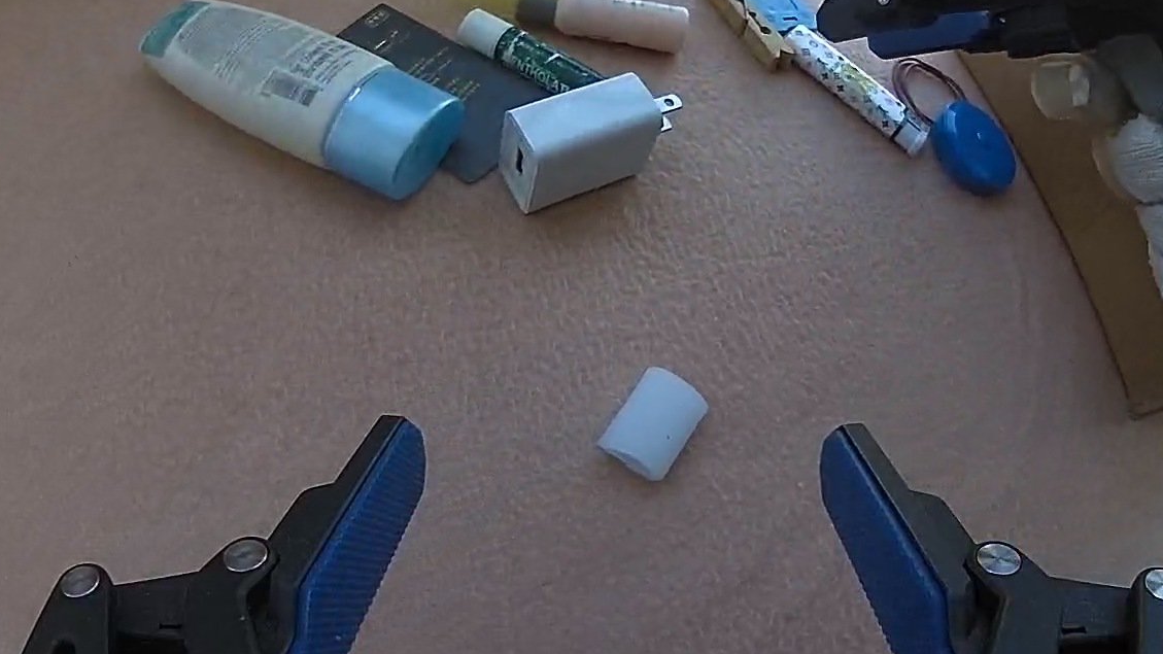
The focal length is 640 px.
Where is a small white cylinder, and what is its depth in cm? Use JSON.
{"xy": [653, 424], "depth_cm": 17.5}
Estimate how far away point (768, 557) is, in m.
0.173
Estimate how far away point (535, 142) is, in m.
0.184
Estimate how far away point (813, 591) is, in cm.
17.0
